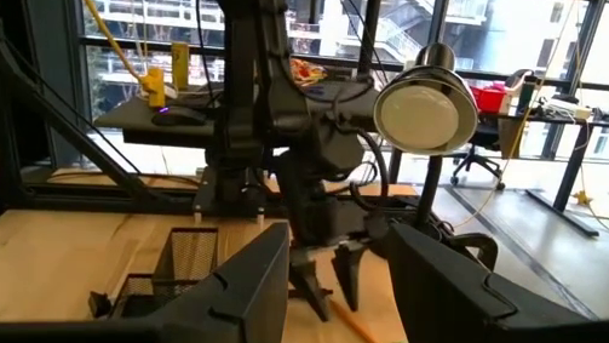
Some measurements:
**When you look at this photo, can you tell me which of the two, the spot at x=512, y=52 or the spot at x=547, y=109, is positioned farther away from the camera that took it?**
spot at x=512, y=52

**When you look at this photo, can you tell me which of the two, the spot at x=134, y=298 or the spot at x=497, y=224, is positioned farther away from the camera that took it?**
spot at x=497, y=224

**When you look at this photo, can you tell me which of the two, the spot at x=570, y=116 or the spot at x=159, y=22, is positioned farther away from the camera that took it?**
spot at x=159, y=22

**Guess how far the spot at x=340, y=309 is from the lens. I need it in metres. Number only.**
0.49

